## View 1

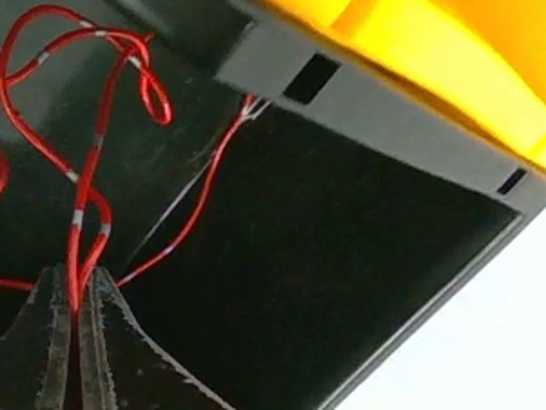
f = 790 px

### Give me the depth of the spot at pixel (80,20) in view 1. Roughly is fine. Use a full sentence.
The estimated depth of the spot at pixel (80,20) in view 1 from the camera is 18 centimetres.

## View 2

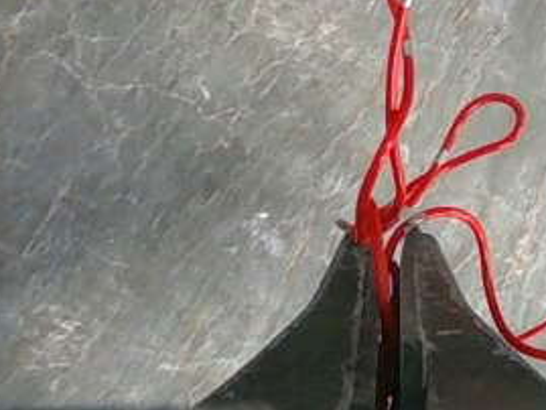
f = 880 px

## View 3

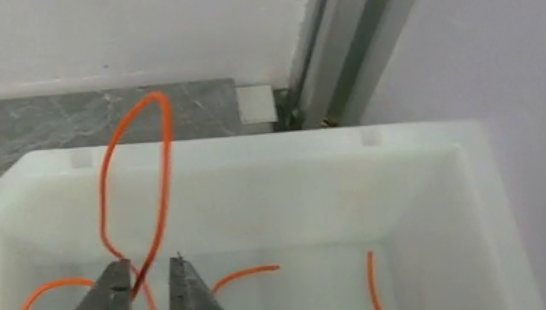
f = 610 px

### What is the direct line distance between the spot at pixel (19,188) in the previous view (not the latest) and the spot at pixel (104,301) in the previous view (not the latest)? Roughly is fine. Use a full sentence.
The real-world distance between the spot at pixel (19,188) in the previous view (not the latest) and the spot at pixel (104,301) in the previous view (not the latest) is approximately 3 centimetres.

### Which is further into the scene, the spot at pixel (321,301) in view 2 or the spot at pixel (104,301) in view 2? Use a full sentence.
Of the two, the spot at pixel (321,301) in view 2 and the spot at pixel (104,301) in view 2, the farther is the spot at pixel (104,301) in view 2.

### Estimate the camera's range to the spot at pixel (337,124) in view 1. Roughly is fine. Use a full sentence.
The camera depth at the spot at pixel (337,124) in view 1 is 11 centimetres.

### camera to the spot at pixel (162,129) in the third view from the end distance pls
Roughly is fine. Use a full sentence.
The image puts the spot at pixel (162,129) in the third view from the end at a depth of 22 centimetres.

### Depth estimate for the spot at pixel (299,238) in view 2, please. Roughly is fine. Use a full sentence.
In camera coordinates, the spot at pixel (299,238) in view 2 has a depth of 18 centimetres.

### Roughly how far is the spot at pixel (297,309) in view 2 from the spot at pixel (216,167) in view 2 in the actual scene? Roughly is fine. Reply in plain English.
Straight-line distance, the spot at pixel (297,309) in view 2 to the spot at pixel (216,167) in view 2: 4 centimetres.

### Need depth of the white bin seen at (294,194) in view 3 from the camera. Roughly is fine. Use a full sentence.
The camera is separated from the white bin seen at (294,194) in view 3 by 21 centimetres.

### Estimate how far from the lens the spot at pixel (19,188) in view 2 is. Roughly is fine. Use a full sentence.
The distance from the camera to the spot at pixel (19,188) in view 2 is 15 centimetres.

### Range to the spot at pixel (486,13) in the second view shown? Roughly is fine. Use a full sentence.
The estimated depth of the spot at pixel (486,13) in the second view shown from the camera is 18 centimetres.

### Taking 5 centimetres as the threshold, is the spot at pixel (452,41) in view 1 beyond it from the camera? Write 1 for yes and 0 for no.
1

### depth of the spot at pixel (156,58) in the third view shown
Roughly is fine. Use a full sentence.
The spot at pixel (156,58) in the third view shown sits 29 centimetres from the camera.

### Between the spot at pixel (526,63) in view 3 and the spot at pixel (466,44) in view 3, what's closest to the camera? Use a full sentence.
For the spot at pixel (526,63) in view 3 versus the spot at pixel (466,44) in view 3, closer to the camera is the spot at pixel (526,63) in view 3.

